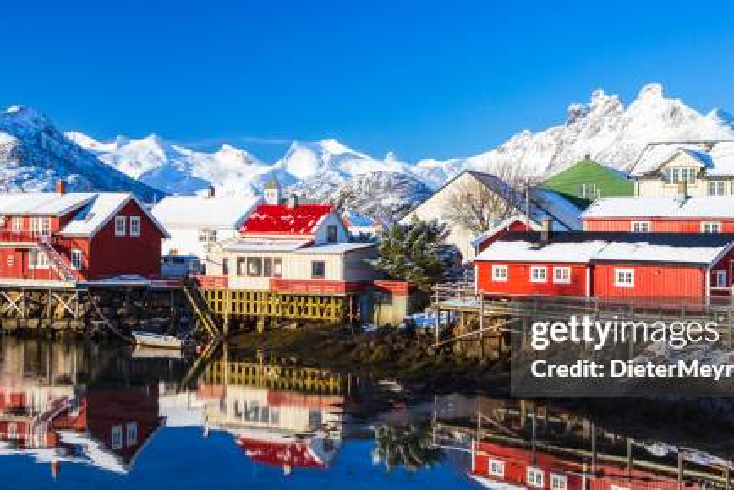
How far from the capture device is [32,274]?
5506 centimetres

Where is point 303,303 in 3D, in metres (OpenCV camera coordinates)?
(-3.36, 3.11, 49.00)

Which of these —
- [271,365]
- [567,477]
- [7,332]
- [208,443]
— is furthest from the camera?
[7,332]

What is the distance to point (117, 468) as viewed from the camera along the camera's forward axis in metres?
24.9

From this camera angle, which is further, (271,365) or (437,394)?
(271,365)

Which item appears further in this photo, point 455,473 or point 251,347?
point 251,347

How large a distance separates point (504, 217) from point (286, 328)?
66.2 ft

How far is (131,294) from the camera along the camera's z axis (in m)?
54.9

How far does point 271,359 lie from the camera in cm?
4372

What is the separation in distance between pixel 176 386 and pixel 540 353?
48.2 ft

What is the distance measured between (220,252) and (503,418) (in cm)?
2747

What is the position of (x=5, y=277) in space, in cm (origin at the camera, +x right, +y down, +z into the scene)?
(-2152, 196, 5585)

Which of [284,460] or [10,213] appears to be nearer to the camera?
[284,460]

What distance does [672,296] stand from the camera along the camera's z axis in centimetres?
3671

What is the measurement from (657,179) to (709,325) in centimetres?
3223

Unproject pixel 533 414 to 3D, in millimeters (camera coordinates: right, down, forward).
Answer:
(5509, 5621, 30014)

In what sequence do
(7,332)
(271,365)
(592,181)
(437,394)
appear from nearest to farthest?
(437,394)
(271,365)
(7,332)
(592,181)

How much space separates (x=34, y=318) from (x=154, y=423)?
91.1 ft

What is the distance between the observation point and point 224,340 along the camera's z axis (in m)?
49.6

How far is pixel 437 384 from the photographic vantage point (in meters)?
35.4

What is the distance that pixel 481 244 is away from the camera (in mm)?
50013

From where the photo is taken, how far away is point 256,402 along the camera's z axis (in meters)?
33.6

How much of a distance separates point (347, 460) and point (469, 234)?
126ft
